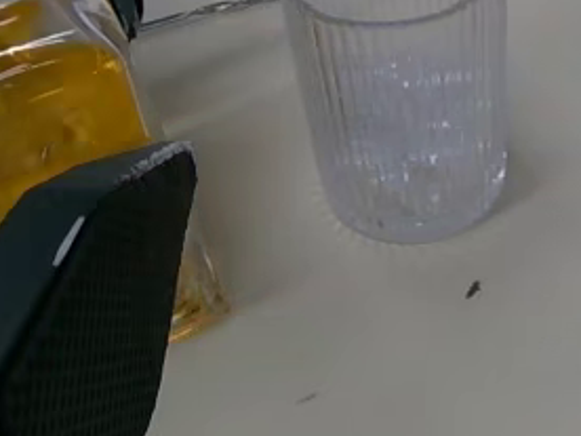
distance from the long spoon at (234, 1) to the spot at (238, 340) is roughly 18 centimetres
The photo places the long spoon at (234, 1) at a depth of 38 centimetres.
Relative to the camera, the spot at (15, 3) sits at a depth of 19 centimetres.
In camera coordinates, the spot at (316, 386) has a depth of 25 centimetres.
The z-distance from the camera to the spot at (41, 129) is 20 centimetres.
Along the camera's viewing axis, the spot at (152, 298) is 9 centimetres out.
The z-distance from the camera to the spot at (238, 340) is 27 centimetres.
